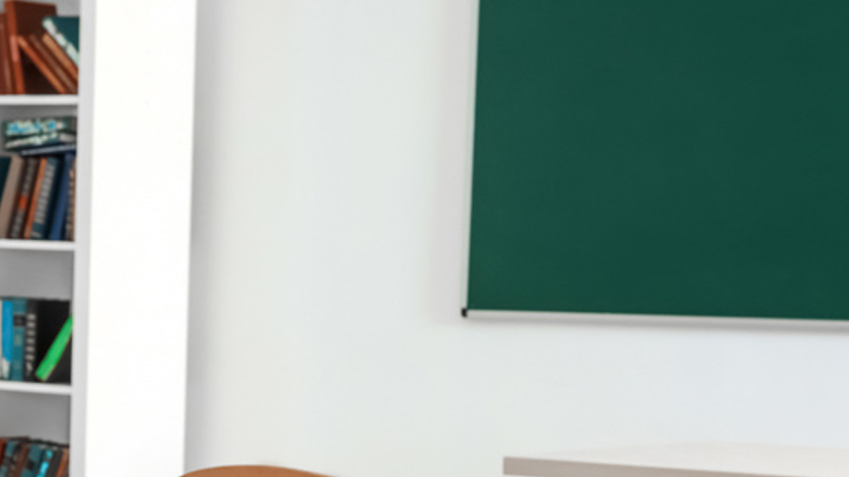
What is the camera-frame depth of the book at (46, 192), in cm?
572.3
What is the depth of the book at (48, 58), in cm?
573.4
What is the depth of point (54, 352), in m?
5.766
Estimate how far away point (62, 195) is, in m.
5.719
